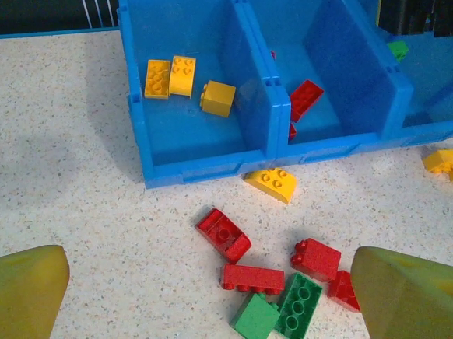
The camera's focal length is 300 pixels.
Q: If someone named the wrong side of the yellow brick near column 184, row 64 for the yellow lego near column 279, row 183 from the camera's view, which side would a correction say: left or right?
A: right
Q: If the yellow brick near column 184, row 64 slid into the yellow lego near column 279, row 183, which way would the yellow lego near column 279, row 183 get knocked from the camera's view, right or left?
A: right
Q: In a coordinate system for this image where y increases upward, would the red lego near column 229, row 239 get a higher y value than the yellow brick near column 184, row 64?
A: no
